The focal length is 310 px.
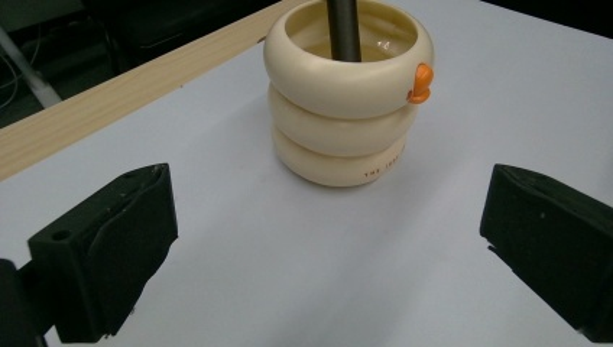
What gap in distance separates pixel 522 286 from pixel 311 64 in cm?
18.1

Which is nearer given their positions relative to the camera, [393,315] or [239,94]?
[393,315]

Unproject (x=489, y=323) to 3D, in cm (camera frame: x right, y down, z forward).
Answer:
(10.3, 8.4, 17.5)

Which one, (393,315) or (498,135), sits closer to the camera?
(393,315)

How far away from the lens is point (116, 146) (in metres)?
0.26

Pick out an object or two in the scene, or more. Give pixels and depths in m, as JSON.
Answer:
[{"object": "small orange beak", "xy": [421, 83], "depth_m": 0.168}, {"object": "holder", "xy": [347, 101], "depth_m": 0.167}]

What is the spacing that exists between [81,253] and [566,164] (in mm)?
317

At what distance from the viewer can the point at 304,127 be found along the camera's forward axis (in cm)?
19.2

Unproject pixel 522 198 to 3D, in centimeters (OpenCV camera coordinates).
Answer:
(5.4, 0.6, 7.8)

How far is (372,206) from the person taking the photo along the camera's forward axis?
223 mm

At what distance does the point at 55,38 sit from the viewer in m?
1.54

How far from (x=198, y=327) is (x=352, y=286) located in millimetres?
89

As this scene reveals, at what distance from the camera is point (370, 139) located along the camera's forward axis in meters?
0.19

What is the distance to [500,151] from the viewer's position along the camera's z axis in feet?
0.85

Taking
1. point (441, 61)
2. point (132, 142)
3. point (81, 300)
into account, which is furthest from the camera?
point (441, 61)

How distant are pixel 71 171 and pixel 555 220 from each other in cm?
29.0

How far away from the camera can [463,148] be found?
260 mm

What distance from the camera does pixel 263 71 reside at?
324 millimetres
